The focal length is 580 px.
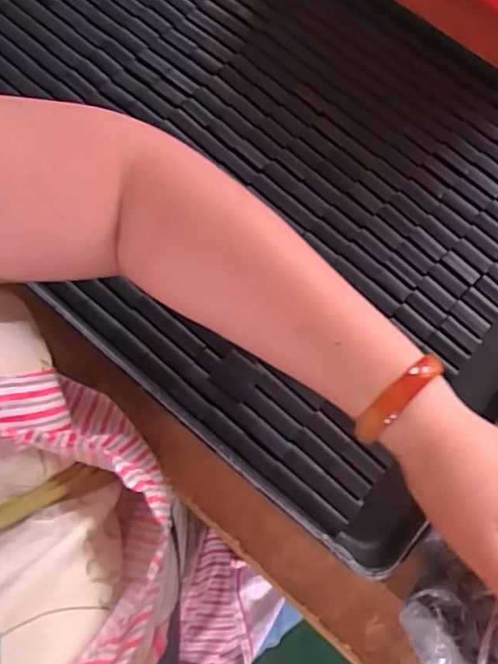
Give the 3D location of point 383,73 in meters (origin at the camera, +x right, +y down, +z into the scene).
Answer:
(0.119, -0.226, 0.497)

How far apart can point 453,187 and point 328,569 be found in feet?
1.03

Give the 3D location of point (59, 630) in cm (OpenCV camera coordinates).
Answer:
(-7.8, 12.7, 26.2)

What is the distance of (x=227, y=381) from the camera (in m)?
0.44

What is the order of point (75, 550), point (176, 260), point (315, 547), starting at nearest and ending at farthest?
point (75, 550)
point (176, 260)
point (315, 547)

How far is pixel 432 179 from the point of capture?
466 millimetres

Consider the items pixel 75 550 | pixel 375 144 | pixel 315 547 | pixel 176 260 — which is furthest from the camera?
pixel 375 144

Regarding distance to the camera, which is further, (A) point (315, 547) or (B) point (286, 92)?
(B) point (286, 92)

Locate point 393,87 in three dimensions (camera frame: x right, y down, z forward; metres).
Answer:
(0.127, -0.213, 0.494)

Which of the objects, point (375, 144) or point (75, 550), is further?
point (375, 144)

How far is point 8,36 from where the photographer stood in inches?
21.49

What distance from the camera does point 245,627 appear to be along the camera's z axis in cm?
51.2

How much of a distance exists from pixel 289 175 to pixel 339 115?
0.07 meters

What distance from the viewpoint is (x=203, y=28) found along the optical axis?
0.53 meters

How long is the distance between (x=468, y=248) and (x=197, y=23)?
31.7 cm

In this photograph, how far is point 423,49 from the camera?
0.50 meters

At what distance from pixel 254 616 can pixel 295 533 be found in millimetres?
138

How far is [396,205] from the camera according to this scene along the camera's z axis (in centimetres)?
46.2

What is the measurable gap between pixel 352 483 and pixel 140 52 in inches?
16.02

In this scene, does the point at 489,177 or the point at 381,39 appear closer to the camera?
the point at 489,177

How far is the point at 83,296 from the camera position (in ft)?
1.53

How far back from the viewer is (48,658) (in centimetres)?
25.3

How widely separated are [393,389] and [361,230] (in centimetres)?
19.9
